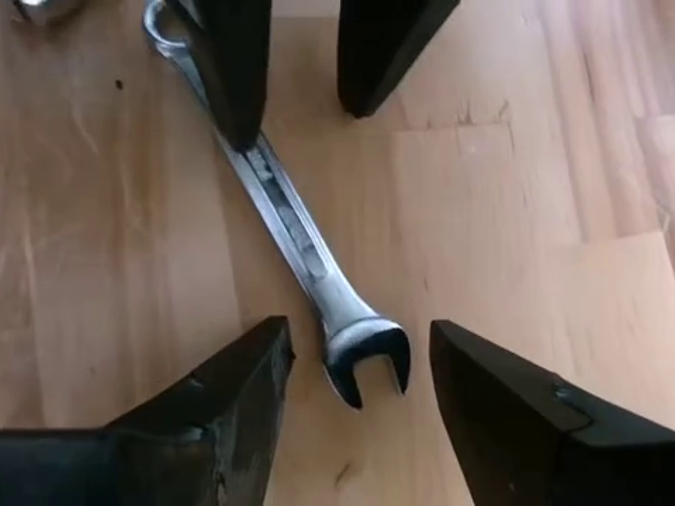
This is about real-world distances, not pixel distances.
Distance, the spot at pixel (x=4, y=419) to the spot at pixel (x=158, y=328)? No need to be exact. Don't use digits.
Three centimetres
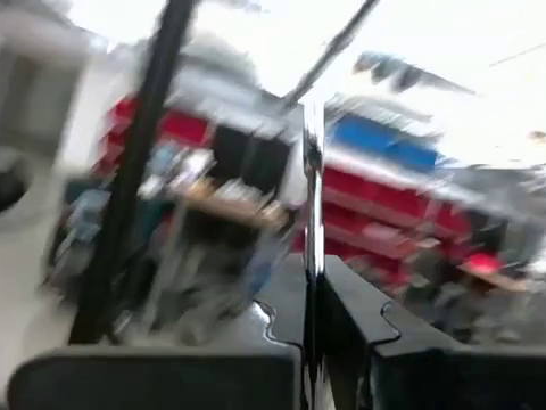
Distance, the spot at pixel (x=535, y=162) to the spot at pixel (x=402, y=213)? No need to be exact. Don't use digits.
One hundred forty-nine centimetres
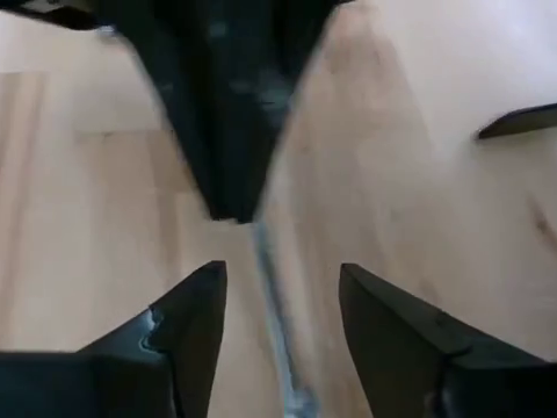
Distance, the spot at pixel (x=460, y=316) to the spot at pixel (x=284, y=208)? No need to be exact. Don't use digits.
Nine centimetres
